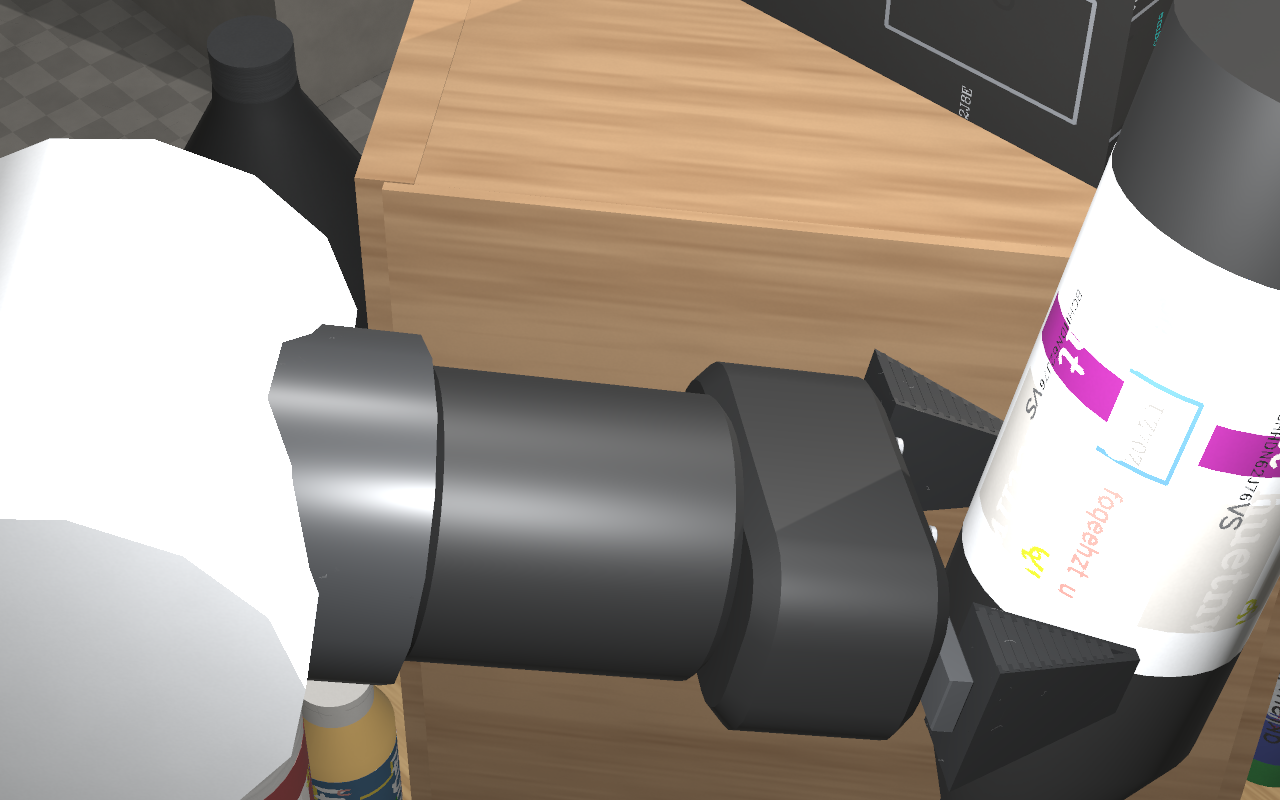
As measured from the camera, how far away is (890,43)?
30.28 inches

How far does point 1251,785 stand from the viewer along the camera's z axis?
3.390 ft

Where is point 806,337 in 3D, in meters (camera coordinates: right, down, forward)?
(0.051, -0.019, 0.759)

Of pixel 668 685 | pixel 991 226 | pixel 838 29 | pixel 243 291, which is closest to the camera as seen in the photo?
pixel 243 291

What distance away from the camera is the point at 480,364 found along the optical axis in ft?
2.579

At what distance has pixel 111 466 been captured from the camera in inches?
19.68

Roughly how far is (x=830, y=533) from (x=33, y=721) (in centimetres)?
18.1

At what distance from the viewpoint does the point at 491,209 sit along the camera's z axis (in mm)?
739

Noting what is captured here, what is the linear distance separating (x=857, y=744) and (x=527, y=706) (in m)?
0.120

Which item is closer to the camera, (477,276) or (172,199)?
(172,199)

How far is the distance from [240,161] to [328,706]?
209 mm

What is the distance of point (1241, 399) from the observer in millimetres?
552

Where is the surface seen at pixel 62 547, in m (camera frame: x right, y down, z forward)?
(-0.114, 0.029, 0.492)

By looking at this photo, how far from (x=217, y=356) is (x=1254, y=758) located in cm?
61.9

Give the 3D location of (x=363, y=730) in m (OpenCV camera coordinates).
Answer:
(-0.106, 0.126, 0.954)

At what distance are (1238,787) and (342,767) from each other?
1.094 ft

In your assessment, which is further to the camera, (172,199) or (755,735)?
(755,735)

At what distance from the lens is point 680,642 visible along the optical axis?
1.884ft

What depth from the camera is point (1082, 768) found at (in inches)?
24.28

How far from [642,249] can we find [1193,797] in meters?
0.310

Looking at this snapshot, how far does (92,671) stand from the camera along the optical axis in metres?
0.520

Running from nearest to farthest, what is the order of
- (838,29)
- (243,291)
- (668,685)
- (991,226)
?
(243,291) < (991,226) < (838,29) < (668,685)

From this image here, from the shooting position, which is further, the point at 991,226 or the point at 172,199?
the point at 991,226
